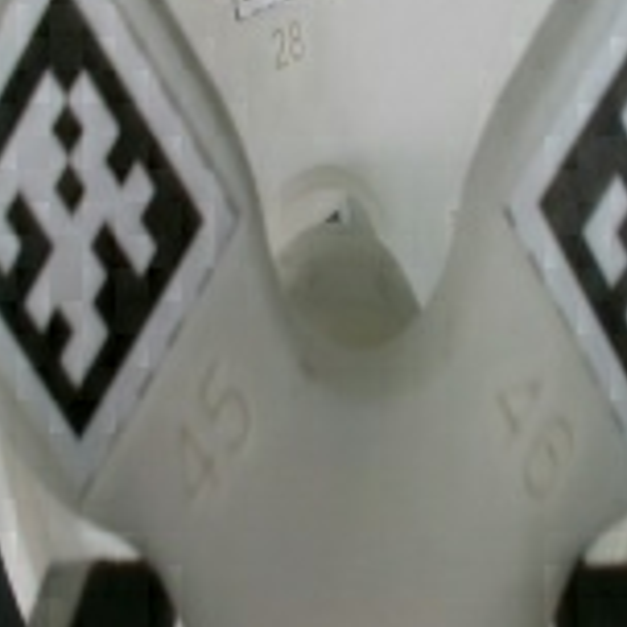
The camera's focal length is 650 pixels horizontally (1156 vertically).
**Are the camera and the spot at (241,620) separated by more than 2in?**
Yes

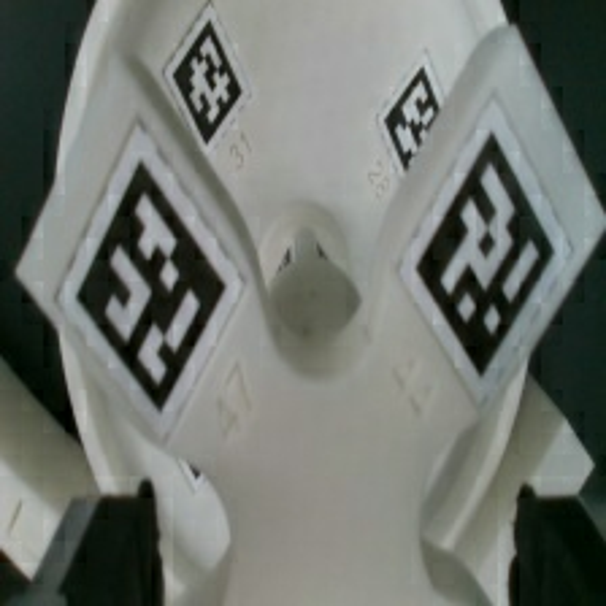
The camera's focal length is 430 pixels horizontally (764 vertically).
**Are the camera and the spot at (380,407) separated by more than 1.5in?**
Yes

